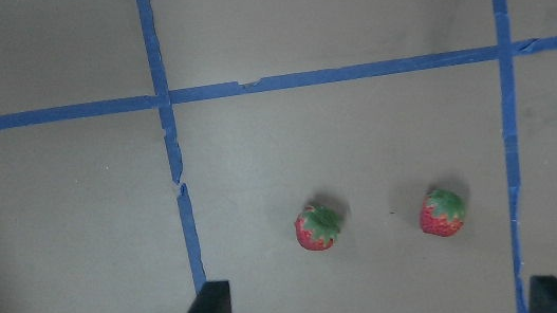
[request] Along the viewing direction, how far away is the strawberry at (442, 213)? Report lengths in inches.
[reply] about 13.3 inches
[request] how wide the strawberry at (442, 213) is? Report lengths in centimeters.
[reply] about 2.9 centimeters
